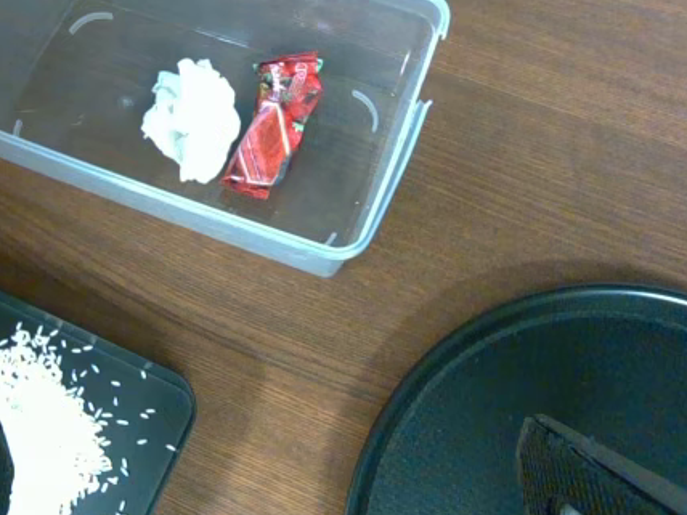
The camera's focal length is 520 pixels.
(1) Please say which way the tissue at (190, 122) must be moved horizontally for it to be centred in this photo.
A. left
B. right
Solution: B. right
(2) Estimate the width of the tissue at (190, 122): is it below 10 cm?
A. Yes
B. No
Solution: A. Yes
